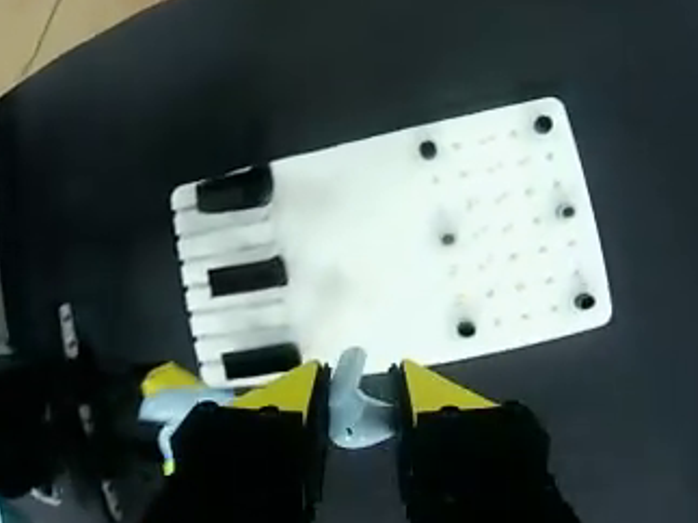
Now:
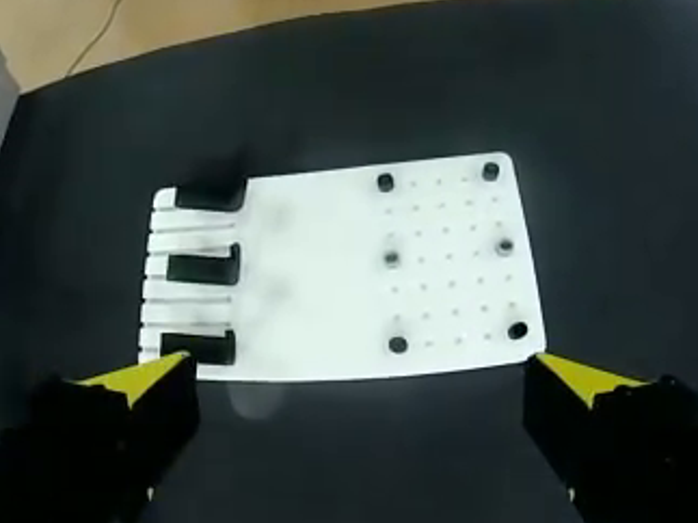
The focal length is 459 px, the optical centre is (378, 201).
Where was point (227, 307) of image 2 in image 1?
[281, 309]
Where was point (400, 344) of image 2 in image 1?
[468, 328]
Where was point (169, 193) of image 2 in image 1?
[188, 191]
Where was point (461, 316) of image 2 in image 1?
[526, 291]
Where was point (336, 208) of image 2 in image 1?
[377, 185]
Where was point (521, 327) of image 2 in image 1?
[587, 298]
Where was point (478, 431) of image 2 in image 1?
[549, 397]
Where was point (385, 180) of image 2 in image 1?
[427, 147]
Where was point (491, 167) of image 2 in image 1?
[543, 119]
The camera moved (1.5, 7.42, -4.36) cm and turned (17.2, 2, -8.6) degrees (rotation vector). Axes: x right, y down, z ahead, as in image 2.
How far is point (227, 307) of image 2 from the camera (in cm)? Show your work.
In image 1: (281, 309)
Lens distortion: too large to triangulate
Depth ~ 31.7 cm
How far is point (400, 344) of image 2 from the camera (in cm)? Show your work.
In image 1: (468, 328)
Lens distortion: small
Without the rotation = (468, 328) rotated by (-17.2, -2, 8.6) degrees = (429, 507)
Parallax in y = 507 - 344 = 163 px
Pixels from centre = 507 - 201 = 306 px
Depth = (focal length * move down - pixels from centre * move ahead) / parallax = (459 * 7.42 - 306 * (-4.36)) / 163 = (3405.78 - (-1334.16)) / 163 = 4739.94 / 163 = 29.1 cm
